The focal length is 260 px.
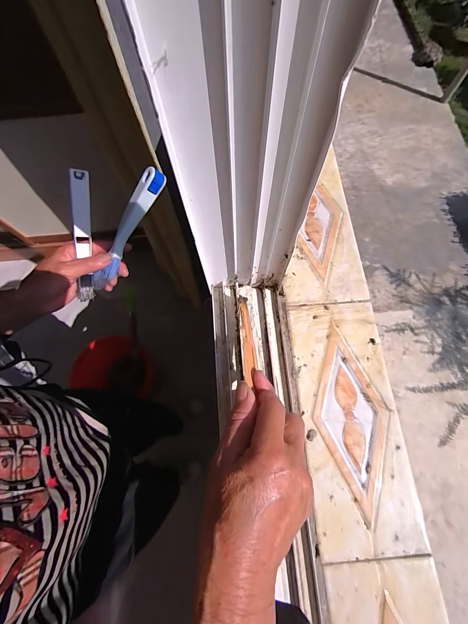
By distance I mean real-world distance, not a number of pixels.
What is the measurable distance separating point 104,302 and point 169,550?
1.35 m

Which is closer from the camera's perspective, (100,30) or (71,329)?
(100,30)

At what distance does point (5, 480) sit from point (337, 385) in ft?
0.95

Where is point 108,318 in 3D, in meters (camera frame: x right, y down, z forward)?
(-0.651, 0.033, 1.349)

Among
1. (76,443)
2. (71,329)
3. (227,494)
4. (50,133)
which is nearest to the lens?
(227,494)

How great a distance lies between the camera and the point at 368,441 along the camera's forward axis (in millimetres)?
254

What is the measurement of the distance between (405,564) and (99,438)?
34.2cm

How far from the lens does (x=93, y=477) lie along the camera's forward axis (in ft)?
0.91

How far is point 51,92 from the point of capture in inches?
25.36

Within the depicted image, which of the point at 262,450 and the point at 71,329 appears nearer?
the point at 262,450

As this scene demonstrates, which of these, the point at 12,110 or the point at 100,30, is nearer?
the point at 100,30

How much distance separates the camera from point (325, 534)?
233mm

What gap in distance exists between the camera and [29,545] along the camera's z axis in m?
0.19

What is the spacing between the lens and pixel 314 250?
0.31m

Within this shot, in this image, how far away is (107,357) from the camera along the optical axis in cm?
101.2

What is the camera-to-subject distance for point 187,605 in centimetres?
114.1

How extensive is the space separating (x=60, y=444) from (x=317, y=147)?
0.35 meters

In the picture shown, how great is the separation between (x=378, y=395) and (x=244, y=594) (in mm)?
202

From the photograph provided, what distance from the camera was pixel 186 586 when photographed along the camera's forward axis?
120.9cm

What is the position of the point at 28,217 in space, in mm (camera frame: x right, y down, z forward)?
(-908, -416, 1150)

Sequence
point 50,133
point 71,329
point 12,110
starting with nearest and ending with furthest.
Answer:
point 12,110
point 50,133
point 71,329

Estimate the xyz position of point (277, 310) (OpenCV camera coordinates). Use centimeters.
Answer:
(5.0, -0.1, 29.7)

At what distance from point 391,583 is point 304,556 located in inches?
2.89
